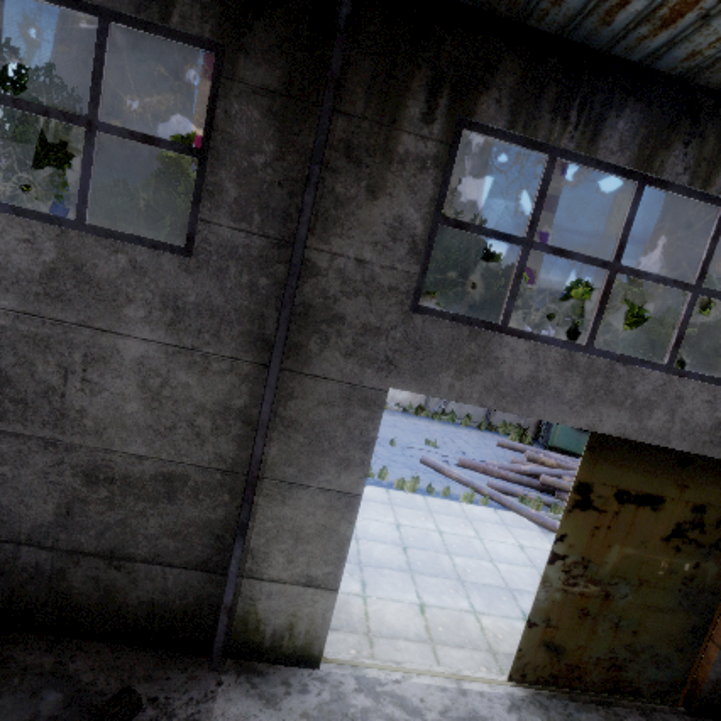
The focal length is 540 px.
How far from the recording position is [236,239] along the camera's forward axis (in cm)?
591

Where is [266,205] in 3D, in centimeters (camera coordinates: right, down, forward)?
(-97, -160, 587)

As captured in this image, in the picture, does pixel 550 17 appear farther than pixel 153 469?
No

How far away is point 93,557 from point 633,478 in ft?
22.5

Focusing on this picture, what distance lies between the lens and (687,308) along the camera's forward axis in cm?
645

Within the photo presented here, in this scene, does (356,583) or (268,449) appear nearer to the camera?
(268,449)

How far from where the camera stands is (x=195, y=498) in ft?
20.9

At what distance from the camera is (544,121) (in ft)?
19.4

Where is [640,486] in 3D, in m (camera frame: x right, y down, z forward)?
(3.76, 1.70, 6.98)

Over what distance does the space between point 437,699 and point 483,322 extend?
4941mm

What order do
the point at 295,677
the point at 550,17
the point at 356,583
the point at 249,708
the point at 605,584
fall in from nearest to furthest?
the point at 550,17 → the point at 249,708 → the point at 295,677 → the point at 605,584 → the point at 356,583

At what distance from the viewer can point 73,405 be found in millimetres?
6083

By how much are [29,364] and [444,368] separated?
4.53 metres

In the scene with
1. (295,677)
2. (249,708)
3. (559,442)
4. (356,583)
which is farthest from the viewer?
(559,442)

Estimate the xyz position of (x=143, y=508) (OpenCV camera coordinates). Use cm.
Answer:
(-253, 175, 634)

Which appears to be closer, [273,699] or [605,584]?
[273,699]

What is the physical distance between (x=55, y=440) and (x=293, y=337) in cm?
289

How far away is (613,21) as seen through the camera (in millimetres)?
5356

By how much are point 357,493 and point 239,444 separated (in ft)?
5.01

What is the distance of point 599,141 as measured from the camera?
5.99 metres

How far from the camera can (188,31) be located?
18.2ft

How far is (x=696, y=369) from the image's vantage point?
24936mm

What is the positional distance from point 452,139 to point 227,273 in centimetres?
280
